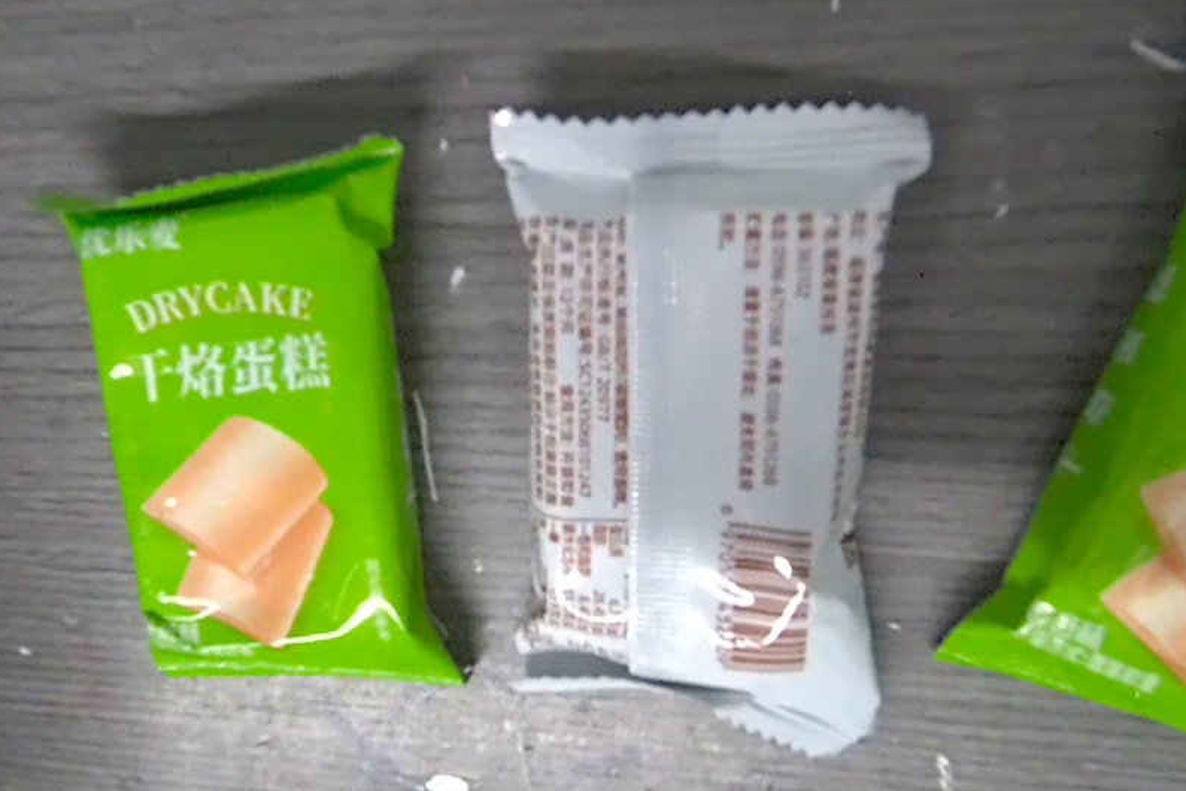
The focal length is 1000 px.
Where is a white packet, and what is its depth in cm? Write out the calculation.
Pixel: (700, 221)
Edges: (711, 114), (721, 714)
Apparent size = sqrt((721 - 711)**2 + (714 - 114)**2) = 600 px
Real size ~ 7.8 cm
Distance from the camera = focal length * real size / apparent size = 1000 * 7.8 / 600 = 13.0 cm
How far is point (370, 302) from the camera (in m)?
0.139
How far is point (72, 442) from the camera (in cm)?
16.9
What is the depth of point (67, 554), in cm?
17.4
